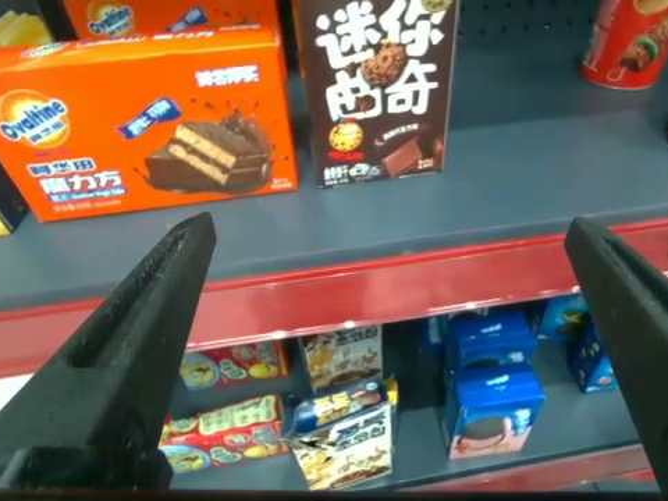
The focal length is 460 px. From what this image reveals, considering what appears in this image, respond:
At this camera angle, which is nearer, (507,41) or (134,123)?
(134,123)

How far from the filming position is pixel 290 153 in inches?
12.25

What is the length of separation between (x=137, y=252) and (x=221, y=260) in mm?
63

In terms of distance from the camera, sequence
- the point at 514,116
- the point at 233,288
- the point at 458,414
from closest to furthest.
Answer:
the point at 233,288 < the point at 514,116 < the point at 458,414

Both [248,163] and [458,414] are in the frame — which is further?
[458,414]

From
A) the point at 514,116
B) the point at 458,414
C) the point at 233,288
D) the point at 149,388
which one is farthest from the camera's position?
the point at 458,414

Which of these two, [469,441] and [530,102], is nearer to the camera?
[530,102]

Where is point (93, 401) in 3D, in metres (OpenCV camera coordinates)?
(-0.037, 0.023, 0.072)

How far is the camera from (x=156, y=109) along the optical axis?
0.925 ft

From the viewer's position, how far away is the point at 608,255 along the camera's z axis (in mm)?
101

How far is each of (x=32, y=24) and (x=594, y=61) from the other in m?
0.53

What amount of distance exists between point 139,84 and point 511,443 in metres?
0.61

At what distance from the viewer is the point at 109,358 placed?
8.2 cm

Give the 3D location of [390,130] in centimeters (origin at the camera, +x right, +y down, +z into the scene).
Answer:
(3.9, -8.2, 30.7)

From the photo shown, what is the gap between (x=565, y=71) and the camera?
45.3 cm

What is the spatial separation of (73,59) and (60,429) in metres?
0.26

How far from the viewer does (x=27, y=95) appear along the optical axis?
271mm

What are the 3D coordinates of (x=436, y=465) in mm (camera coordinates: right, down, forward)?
(144, 298, 625)

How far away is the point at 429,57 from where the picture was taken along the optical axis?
0.28 meters

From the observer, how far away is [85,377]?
0.249 feet

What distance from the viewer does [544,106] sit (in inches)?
15.89

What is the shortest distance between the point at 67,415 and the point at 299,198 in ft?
0.88

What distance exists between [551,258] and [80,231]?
32.0 cm
